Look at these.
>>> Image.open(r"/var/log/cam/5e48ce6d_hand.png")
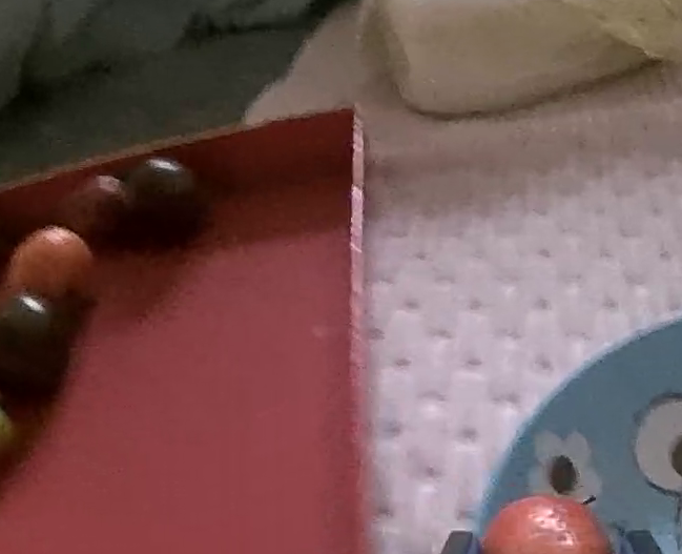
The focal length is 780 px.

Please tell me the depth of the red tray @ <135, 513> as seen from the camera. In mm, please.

Around 238 mm.

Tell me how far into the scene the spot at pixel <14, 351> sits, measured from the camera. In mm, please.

Around 278 mm.

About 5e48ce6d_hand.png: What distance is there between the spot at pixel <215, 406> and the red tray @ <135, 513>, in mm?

Around 48 mm.

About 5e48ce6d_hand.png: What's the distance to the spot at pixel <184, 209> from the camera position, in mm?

Around 342 mm.

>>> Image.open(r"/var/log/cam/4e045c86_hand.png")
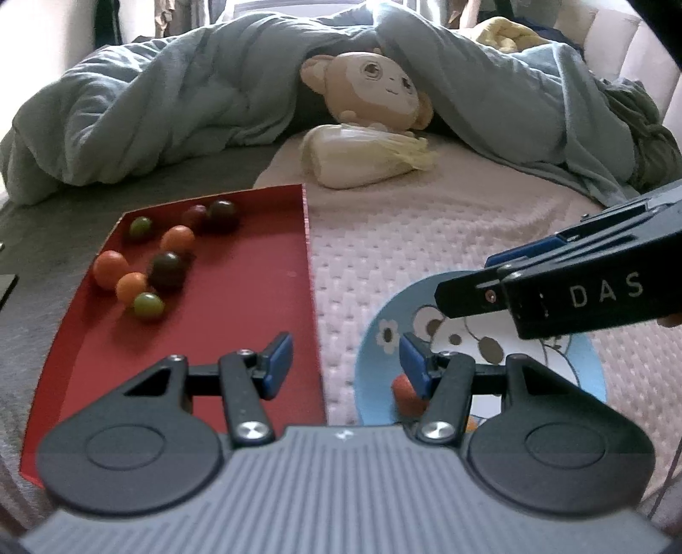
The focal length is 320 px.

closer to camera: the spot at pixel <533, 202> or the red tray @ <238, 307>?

The red tray @ <238, 307>.

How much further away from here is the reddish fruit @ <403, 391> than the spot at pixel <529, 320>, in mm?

Around 110 mm.

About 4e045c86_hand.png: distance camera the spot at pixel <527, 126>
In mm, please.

Around 473 mm.

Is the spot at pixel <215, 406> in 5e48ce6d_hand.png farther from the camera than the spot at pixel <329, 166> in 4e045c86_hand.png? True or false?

False.

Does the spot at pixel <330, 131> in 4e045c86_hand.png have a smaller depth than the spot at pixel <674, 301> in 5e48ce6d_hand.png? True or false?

False.

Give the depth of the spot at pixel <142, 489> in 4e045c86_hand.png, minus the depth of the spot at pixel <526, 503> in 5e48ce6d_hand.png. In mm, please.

-109 mm.

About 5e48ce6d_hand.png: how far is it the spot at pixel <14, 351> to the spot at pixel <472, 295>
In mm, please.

Around 176 mm.

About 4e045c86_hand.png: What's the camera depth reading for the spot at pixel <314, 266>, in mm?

Around 302 mm.

